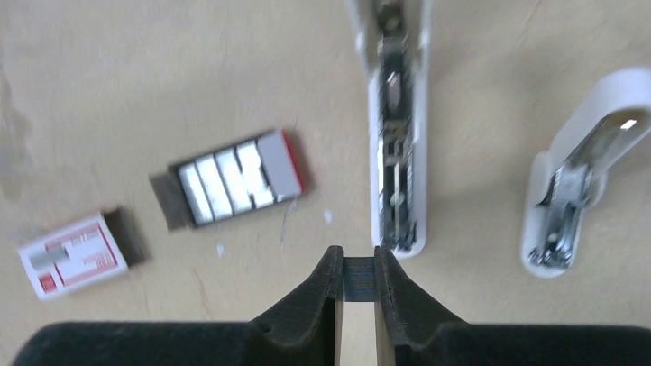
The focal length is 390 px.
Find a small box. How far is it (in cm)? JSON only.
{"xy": [89, 251], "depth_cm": 23.2}
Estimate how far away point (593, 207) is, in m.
0.207
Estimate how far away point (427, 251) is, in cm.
22.3
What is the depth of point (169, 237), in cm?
24.2
